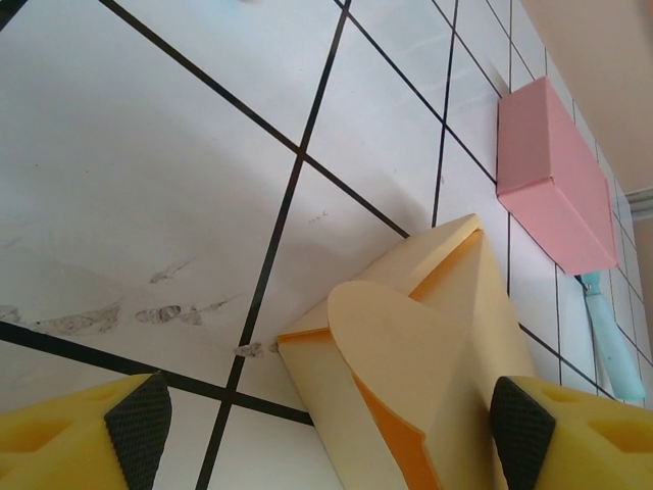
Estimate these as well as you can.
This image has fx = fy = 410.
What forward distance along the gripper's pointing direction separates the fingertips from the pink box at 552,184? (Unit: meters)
about 0.207 meters
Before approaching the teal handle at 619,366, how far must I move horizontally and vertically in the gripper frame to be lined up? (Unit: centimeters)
28.5 centimeters right, then 20.5 centimeters down
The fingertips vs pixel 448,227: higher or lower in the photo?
lower
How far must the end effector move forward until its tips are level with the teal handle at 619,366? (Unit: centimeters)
about 23.0 centimeters
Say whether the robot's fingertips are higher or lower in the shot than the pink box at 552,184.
lower
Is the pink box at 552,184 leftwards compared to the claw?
no
